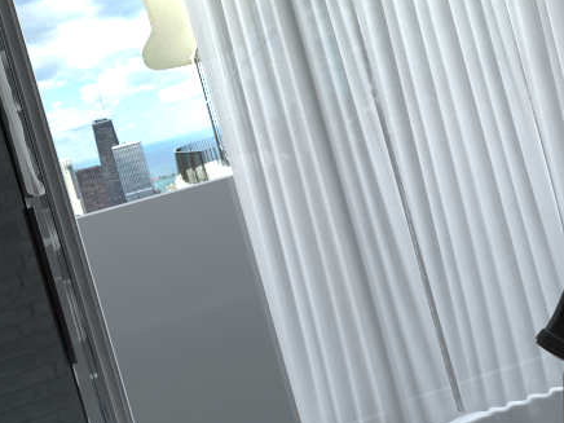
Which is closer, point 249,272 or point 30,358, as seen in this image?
point 30,358

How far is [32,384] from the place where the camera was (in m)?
3.12

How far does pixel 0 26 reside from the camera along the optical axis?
423 cm

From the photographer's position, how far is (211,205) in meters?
4.44

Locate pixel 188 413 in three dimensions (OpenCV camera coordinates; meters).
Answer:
(-0.35, 0.77, 4.45)

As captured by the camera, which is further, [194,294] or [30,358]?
[194,294]

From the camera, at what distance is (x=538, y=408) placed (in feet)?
14.4

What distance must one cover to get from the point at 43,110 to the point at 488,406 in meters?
2.05

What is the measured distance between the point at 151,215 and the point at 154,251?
0.14m

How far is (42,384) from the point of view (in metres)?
3.13

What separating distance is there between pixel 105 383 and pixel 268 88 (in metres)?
1.25

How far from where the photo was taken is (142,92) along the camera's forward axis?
439 centimetres

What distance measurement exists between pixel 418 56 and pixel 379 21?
207 mm

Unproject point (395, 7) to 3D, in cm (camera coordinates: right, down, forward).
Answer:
(44, -80, 443)

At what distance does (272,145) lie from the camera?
14.3 ft

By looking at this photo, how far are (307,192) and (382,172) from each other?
301mm

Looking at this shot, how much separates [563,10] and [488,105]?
0.49 metres

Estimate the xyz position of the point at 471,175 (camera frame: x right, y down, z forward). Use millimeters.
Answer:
(745, -142, 4444)

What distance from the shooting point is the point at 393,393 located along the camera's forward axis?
14.4ft

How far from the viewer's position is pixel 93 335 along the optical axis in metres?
4.33
